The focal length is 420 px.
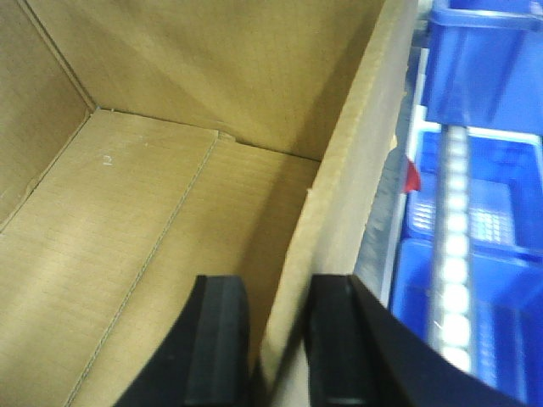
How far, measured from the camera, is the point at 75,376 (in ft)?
0.893

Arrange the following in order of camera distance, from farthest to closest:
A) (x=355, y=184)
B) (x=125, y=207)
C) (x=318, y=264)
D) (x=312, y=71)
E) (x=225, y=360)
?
(x=125, y=207)
(x=312, y=71)
(x=355, y=184)
(x=318, y=264)
(x=225, y=360)

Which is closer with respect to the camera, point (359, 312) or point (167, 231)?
point (359, 312)

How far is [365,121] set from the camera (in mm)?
141

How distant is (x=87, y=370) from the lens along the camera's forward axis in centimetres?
27.4

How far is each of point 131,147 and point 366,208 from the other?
226mm

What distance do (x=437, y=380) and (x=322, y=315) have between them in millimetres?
31

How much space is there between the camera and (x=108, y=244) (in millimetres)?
325

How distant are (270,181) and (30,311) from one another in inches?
7.84

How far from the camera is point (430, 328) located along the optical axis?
1.321ft

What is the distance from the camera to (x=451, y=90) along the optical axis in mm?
545

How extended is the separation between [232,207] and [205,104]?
9.0 centimetres

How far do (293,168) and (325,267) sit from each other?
228 mm

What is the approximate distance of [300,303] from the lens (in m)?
0.101

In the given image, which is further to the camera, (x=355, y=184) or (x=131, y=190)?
(x=131, y=190)

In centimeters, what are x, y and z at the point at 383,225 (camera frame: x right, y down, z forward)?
(10.4, 3.4, 38.8)

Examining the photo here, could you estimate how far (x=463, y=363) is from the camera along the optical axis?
0.375 meters

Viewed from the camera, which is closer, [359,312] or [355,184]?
[359,312]

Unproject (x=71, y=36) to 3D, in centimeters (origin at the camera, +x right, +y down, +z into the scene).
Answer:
(-16.6, -12.6, 35.2)

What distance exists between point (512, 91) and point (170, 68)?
0.429 m

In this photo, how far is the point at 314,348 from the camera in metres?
0.092

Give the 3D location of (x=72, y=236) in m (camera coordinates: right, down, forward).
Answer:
(-0.157, 0.038, 0.334)

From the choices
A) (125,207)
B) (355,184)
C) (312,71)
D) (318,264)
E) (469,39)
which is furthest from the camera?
(469,39)
